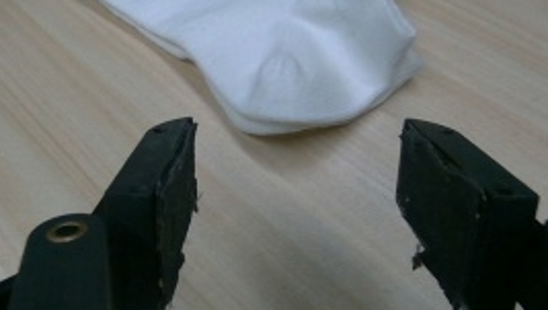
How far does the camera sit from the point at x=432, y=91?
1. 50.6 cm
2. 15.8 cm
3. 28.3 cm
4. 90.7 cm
2
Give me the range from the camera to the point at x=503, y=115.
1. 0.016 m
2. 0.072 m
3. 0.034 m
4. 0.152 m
4
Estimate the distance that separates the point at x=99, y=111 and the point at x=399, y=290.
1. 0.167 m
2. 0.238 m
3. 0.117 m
3
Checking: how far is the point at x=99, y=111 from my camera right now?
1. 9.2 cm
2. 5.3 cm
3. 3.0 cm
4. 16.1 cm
4
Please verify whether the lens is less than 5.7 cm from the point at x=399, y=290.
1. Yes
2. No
2
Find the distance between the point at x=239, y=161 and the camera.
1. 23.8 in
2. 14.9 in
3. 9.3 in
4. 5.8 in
4
